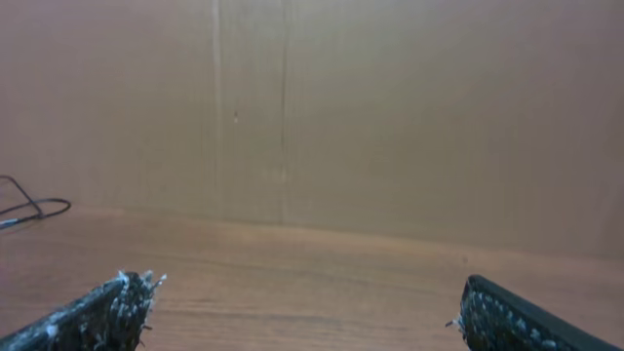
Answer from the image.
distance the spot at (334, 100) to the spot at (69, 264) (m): 0.538
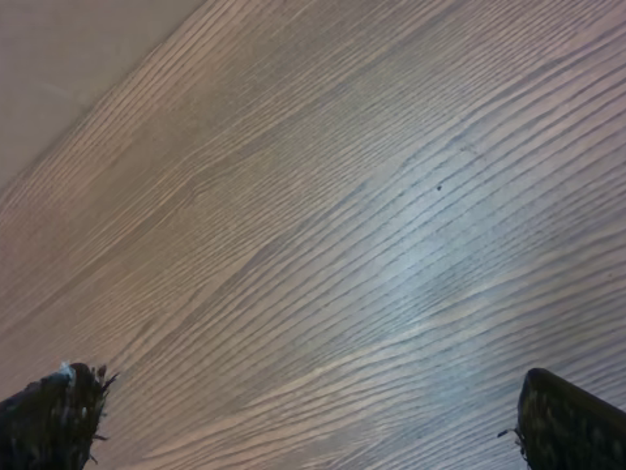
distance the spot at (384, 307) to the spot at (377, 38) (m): 0.229
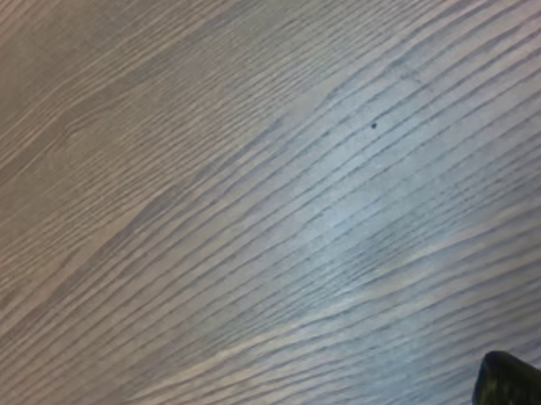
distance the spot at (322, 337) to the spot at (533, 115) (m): 0.185
